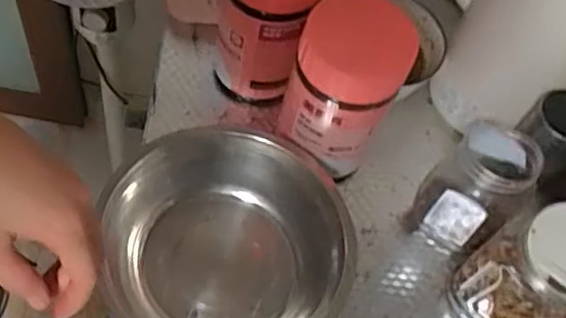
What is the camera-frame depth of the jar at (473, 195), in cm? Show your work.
Edges: (524, 135), (430, 242)
Real span parallel to the image plane ≈ 13.4 cm
Span in pixels = √((524 - 430)² + (242 - 135)²) = 142 px
Focal length ≈ 660 px
Distance from the camera = focal length × real span / span in pixels = 660 × 13.4 / 142 = 62.3 cm
